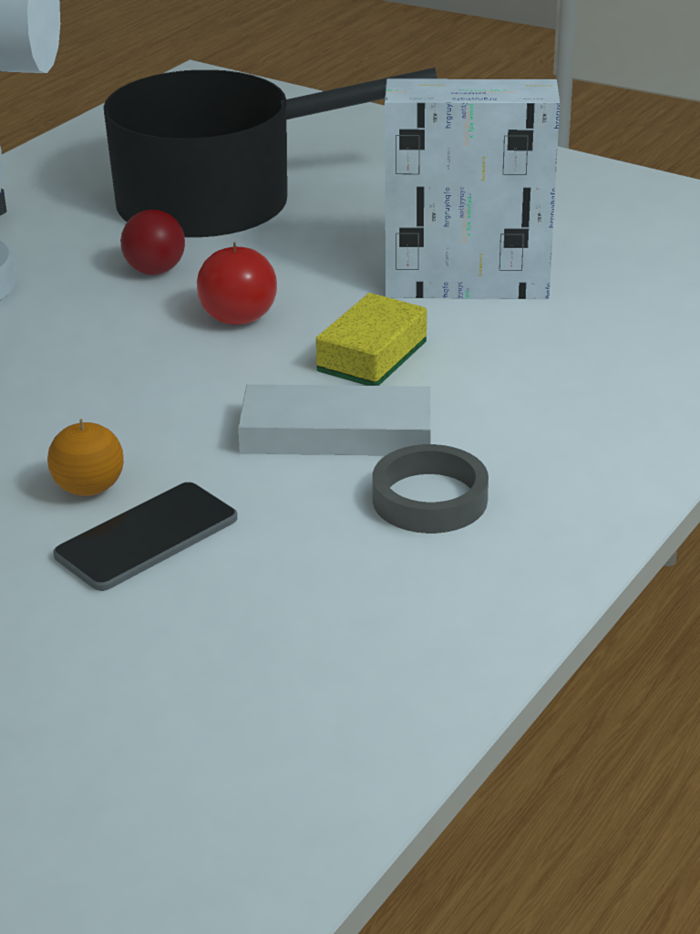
Question: how far away is the sponge near (371,339) from the camera in this shot
(in m)
Answer: It's 1.60 m away.

Question: how far away is the box near (334,419) from the camera in this shot
(in m)
Answer: It's 1.51 m away.

Question: how far away is the ball near (152,242) from the camera in this shot
(in m)
Answer: It's 1.76 m away.

Question: how far away is the spot at (246,63) from the camera in this shot
(in m)
Answer: It's 4.72 m away.

Question: how far away is the spot at (363,303) from the camera in this shot
(in m)
Answer: It's 1.66 m away.

